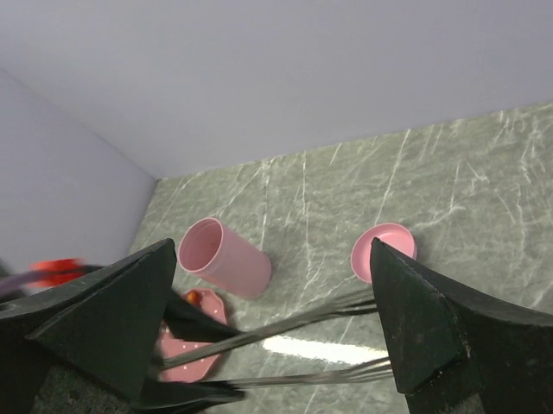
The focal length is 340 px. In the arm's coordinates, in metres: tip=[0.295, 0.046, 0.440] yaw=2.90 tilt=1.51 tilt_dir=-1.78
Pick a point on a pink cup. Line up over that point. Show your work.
Pink cup: pixel (222, 257)
Where the gripper would land: (443, 382)
Gap right in the picture ≈ -0.283 m
Gap up in the picture ≈ 0.194 m
Picture right, in the arm's axes = (cos(yaw), sin(yaw)) = (cos(2.90), sin(2.90)) = (-0.971, 0.239)
Picture up, in the arm's axes = (-sin(yaw), cos(yaw)) = (-0.239, -0.971)
Move = gap right × picture right + gap up × picture up = -0.283 × (-0.971, 0.239) + 0.194 × (-0.239, -0.971) = (0.228, -0.256) m
New position = tip + move = (0.295, 0.046) + (0.228, -0.256) = (0.523, -0.210) m
Length of the move = √(0.228² + (-0.256)²) = 0.343 m
Lined up before moving (within 0.02 m)? 0.343 ≥ 0.02, so no
